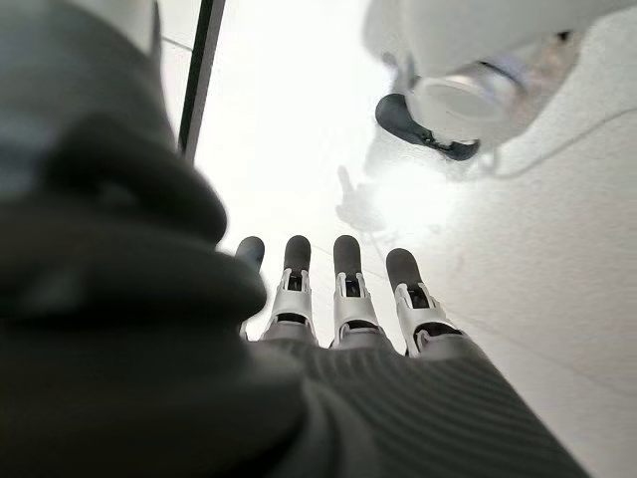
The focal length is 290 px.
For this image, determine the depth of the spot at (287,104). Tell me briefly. Relative to the camera, the spot at (287,104) sits at a depth of 59 cm.
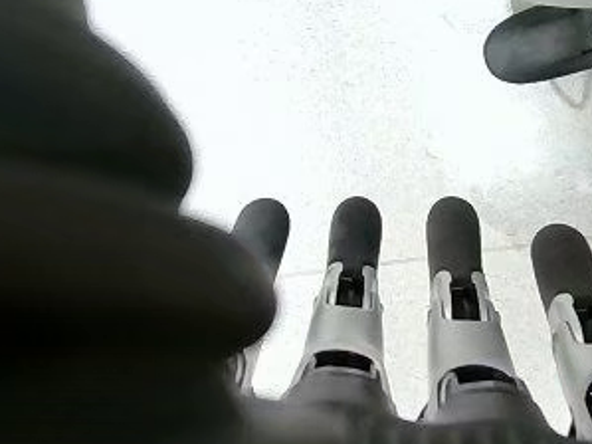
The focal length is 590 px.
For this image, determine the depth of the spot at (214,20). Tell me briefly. Relative to the camera, the spot at (214,20) sits at a depth of 59 cm.
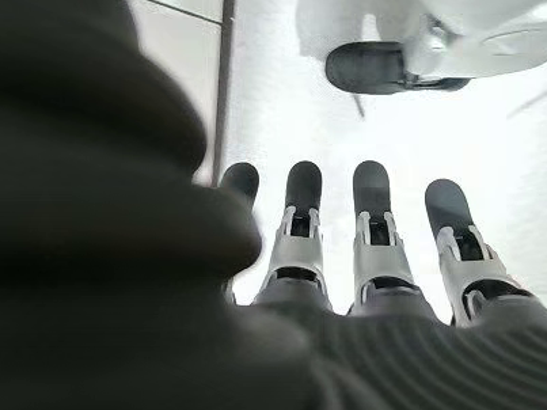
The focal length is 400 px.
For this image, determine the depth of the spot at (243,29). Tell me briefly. Relative to the camera, the spot at (243,29) sits at a depth of 54 cm.
